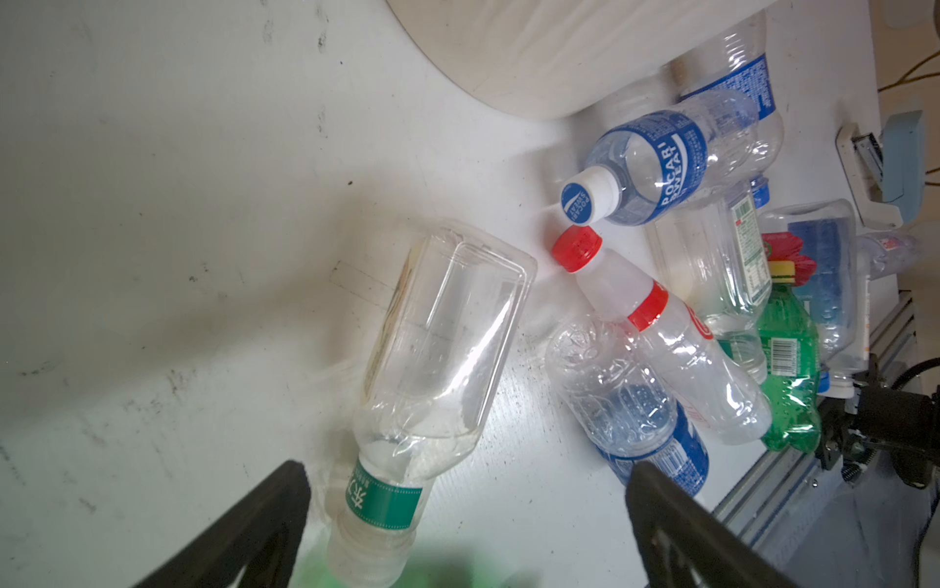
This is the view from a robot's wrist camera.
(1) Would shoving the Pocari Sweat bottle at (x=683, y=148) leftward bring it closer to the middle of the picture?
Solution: yes
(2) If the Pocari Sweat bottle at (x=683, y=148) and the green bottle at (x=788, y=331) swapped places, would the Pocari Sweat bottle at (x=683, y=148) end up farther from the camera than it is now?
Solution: yes
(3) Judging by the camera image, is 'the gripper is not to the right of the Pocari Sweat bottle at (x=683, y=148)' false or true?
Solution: true
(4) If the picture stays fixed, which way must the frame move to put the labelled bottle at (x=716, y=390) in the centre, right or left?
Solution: right
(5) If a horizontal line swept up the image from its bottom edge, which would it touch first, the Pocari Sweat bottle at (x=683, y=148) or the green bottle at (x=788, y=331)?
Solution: the green bottle
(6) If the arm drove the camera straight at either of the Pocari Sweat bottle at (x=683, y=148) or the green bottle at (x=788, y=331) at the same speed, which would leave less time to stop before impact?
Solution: the Pocari Sweat bottle
